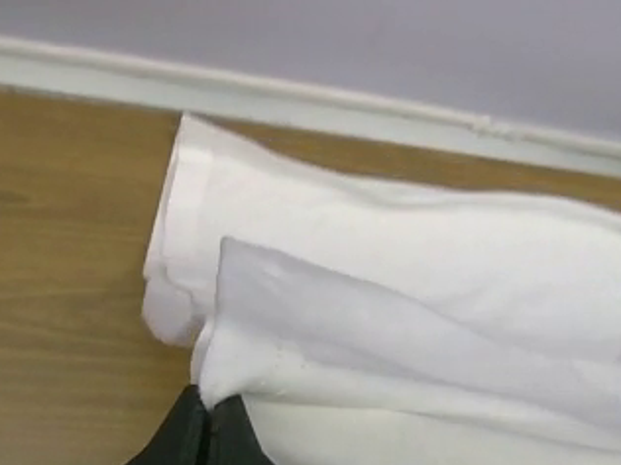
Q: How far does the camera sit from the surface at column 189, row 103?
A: 51.9 cm.
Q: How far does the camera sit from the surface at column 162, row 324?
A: 45.3 cm.
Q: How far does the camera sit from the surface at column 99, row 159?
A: 48.9 cm.
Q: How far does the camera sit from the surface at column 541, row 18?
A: 47.1 cm.
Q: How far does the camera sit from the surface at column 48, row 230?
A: 46.4 cm.
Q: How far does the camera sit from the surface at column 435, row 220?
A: 51.9 cm.
